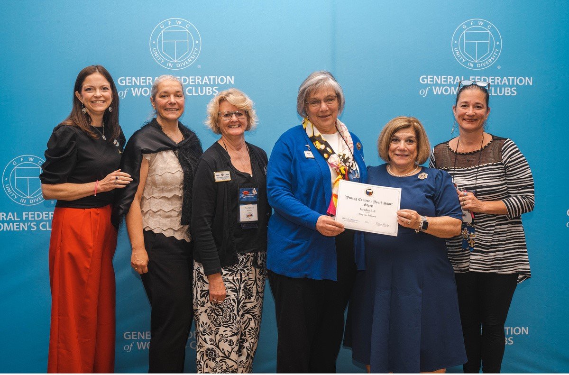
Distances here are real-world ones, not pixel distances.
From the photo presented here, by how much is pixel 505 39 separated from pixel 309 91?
1.88 m

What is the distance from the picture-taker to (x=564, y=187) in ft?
10.2

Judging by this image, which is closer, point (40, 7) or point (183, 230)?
point (183, 230)

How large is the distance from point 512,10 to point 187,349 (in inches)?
142

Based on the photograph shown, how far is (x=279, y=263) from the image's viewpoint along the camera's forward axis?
212cm

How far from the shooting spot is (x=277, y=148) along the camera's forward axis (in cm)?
220

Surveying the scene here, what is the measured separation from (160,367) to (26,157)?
1924mm

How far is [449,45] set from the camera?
121 inches

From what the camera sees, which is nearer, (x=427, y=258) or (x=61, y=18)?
(x=427, y=258)

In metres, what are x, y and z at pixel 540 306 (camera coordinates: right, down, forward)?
(1.98, 0.92, 3.11)

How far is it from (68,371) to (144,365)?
0.89 metres

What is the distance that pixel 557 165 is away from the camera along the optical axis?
309 centimetres

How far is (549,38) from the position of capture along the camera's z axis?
3064mm

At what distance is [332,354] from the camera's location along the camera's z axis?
2.27m

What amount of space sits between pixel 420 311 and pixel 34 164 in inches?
114

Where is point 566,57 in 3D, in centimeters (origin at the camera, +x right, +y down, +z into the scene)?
(215, -99, 307)

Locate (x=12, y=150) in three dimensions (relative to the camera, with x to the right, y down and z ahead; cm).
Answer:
(-205, -28, 304)

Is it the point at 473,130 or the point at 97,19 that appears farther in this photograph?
the point at 97,19

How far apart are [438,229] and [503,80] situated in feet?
5.77

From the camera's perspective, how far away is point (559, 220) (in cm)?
311

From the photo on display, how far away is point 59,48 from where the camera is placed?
3.02 meters
